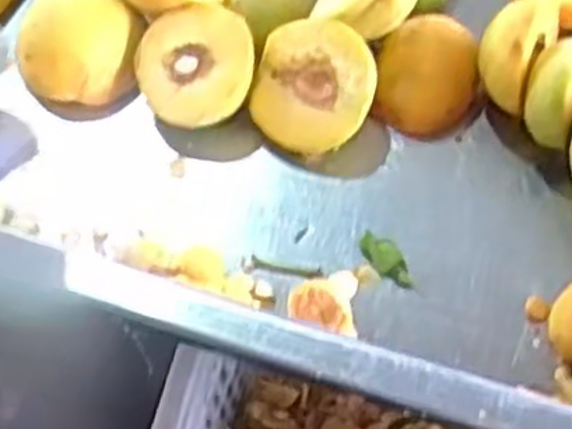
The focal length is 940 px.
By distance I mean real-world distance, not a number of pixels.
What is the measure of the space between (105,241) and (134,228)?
0.050 ft

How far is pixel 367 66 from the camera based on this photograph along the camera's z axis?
0.455 m

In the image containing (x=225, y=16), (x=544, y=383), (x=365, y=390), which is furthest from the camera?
(x=225, y=16)

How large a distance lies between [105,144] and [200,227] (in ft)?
0.233

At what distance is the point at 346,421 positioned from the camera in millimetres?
667

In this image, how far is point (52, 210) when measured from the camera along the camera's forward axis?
1.549 feet

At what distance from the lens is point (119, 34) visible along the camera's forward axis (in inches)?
19.03

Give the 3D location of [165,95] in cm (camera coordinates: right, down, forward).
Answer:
(-6.0, -5.9, 47.4)

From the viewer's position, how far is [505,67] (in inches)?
17.80

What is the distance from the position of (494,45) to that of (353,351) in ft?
0.567

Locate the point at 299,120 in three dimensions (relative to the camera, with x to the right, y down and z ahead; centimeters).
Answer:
(0.7, -4.6, 46.6)

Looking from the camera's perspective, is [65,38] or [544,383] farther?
[65,38]

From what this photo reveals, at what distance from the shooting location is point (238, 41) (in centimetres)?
46.5

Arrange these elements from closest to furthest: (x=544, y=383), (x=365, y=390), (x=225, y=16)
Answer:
(x=365, y=390), (x=544, y=383), (x=225, y=16)

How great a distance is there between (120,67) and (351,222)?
0.464ft

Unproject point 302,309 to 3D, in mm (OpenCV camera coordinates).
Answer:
(8, 44, 434)

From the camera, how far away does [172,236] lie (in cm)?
46.0

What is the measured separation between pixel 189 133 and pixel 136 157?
3.0 cm

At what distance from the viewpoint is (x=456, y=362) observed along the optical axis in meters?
0.432

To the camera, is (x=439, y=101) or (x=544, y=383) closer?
(x=544, y=383)

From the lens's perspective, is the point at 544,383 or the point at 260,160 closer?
the point at 544,383

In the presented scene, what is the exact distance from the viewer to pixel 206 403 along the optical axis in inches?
23.44
